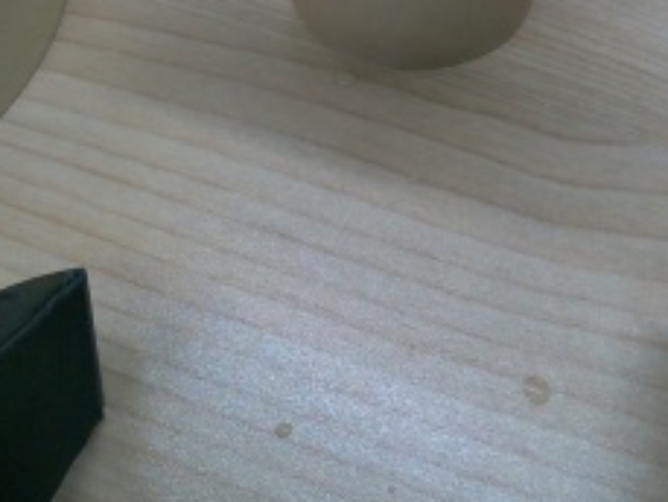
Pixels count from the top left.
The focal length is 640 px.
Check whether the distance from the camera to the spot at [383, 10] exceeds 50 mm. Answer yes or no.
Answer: Yes
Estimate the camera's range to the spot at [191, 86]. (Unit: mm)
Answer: 125
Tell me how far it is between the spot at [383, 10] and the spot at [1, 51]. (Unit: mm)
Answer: 70
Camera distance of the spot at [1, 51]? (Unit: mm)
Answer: 116
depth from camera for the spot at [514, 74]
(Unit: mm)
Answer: 125
